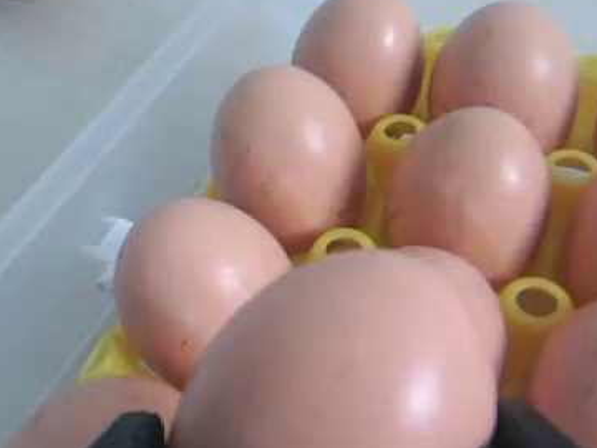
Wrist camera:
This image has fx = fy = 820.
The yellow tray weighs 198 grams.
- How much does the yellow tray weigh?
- The yellow tray weighs 198 grams.
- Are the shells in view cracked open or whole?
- They look whole.
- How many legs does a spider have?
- Eight legs
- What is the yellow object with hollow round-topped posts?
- It is an egg tray.
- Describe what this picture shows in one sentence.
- Several brown eggs sit in a yellow tray inside a clear plastic container, with one egg held close to the camera by a dark gripper.
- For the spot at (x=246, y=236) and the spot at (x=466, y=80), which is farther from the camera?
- the spot at (x=466, y=80)
